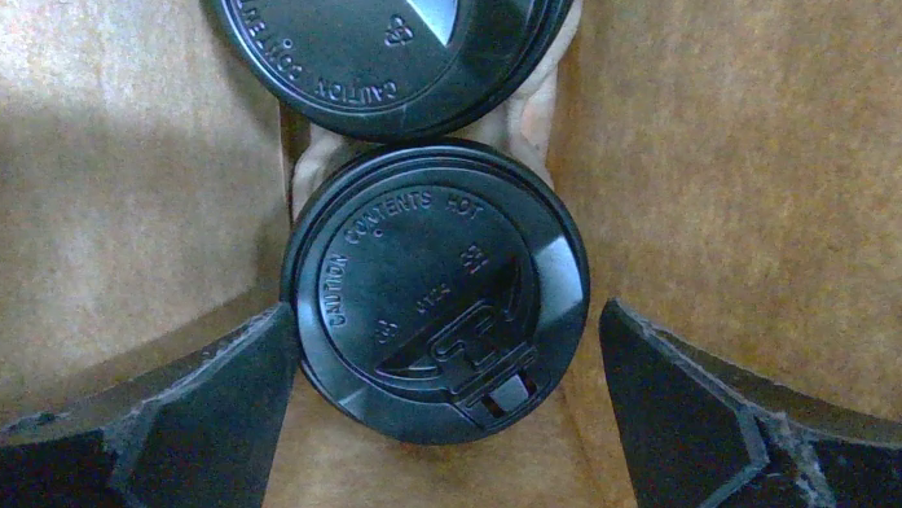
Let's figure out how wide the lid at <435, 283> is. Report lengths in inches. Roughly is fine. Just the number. 3
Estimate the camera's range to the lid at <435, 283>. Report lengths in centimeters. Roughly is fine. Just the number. 14
